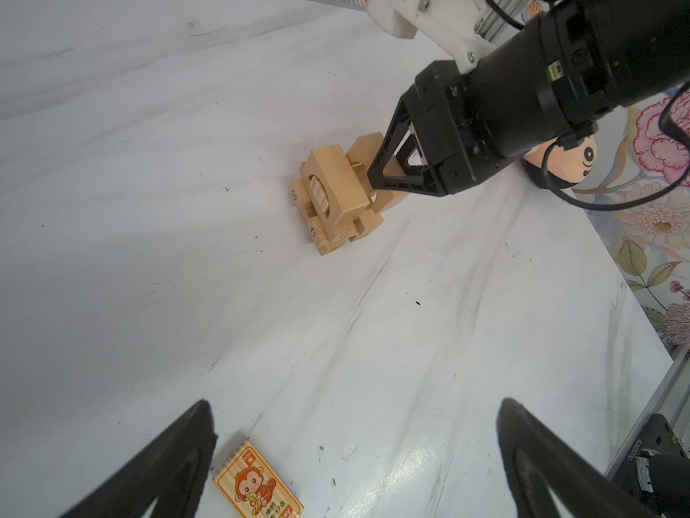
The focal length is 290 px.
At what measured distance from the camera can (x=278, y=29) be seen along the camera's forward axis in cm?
38.4

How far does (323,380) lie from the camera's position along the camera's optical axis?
257 mm

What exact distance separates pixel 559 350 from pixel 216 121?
19.54 inches

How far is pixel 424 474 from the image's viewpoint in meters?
0.262

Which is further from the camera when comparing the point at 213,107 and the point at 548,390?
the point at 548,390

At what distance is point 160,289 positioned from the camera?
0.770 ft

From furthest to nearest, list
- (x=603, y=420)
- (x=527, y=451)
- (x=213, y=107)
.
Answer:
1. (x=603, y=420)
2. (x=213, y=107)
3. (x=527, y=451)

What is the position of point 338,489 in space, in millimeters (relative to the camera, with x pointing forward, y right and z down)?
(234, -4, 170)

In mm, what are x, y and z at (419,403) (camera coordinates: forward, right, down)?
(283, 73, 131)

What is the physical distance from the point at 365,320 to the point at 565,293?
1.134 feet

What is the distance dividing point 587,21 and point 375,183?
0.151 m

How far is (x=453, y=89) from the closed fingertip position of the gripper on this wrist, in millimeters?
158

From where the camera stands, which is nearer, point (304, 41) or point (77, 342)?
point (77, 342)

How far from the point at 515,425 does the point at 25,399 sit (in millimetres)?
270

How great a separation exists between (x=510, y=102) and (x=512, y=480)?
0.515ft

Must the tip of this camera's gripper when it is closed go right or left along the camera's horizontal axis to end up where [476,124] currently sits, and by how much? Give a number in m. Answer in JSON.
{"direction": "right", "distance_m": 0.073}

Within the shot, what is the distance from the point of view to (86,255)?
22.4 cm

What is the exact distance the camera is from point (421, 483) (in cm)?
25.9

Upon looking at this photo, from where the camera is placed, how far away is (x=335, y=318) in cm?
28.0

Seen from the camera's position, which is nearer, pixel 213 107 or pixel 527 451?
pixel 527 451

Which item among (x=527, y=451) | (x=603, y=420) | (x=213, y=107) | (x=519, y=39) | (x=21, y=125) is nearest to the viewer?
(x=527, y=451)

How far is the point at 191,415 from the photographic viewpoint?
0.088m

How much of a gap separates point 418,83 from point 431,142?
0.099 feet

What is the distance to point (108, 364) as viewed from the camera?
20.9 cm

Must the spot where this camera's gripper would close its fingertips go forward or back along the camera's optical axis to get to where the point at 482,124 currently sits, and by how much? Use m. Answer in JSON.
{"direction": "forward", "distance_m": 0.068}

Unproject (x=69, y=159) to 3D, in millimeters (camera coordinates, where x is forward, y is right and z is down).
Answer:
(241, -221, -75)

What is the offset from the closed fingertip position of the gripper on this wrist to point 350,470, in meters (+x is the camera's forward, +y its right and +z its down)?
(0.146, 0.002, 0.113)
